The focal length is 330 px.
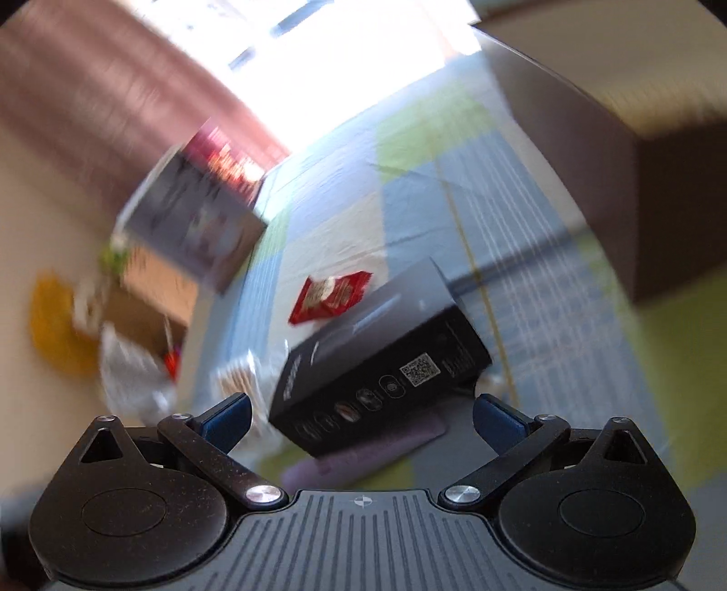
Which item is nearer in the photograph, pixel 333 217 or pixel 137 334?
pixel 333 217

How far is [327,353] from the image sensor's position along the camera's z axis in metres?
0.202

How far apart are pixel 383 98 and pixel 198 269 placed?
398 millimetres

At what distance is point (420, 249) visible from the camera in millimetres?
277

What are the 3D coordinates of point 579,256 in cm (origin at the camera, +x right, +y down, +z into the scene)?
(14.3, -3.9, 19.0)

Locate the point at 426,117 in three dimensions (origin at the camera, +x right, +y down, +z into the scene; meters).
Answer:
(0.082, -0.250, 0.374)

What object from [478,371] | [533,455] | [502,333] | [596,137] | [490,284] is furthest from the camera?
[490,284]

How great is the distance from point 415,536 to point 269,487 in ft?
0.100

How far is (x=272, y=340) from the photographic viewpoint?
0.340 meters

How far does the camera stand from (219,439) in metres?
0.098

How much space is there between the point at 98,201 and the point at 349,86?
57.43 inches

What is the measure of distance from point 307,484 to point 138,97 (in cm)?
164.1

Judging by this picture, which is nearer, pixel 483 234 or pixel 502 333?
pixel 502 333

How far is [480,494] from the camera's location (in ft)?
0.187

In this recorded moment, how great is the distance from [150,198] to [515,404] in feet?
1.475

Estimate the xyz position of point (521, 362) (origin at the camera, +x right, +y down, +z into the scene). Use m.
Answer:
(0.095, 0.028, 0.186)

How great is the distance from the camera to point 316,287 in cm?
29.4

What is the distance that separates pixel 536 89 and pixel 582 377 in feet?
0.556

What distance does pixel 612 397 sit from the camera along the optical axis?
14.1 cm

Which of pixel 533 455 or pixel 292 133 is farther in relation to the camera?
pixel 292 133

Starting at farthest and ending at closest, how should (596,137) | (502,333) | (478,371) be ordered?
(502,333) > (478,371) > (596,137)

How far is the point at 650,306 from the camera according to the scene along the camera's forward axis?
5.71 inches

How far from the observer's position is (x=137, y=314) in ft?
3.281
